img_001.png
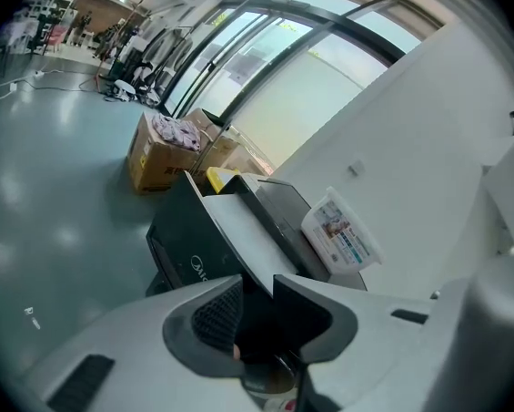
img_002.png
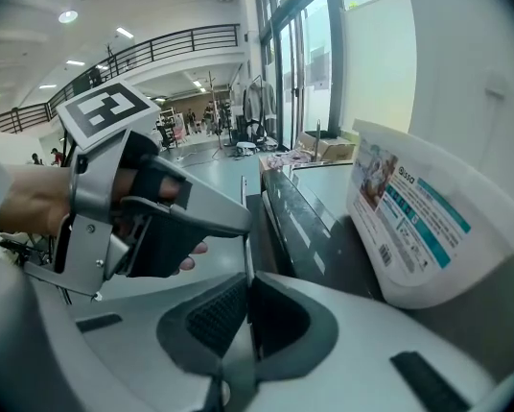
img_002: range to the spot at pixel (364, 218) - 0.11 m
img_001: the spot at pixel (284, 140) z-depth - 1.28 m
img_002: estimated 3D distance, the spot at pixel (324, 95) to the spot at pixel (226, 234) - 1.99 m
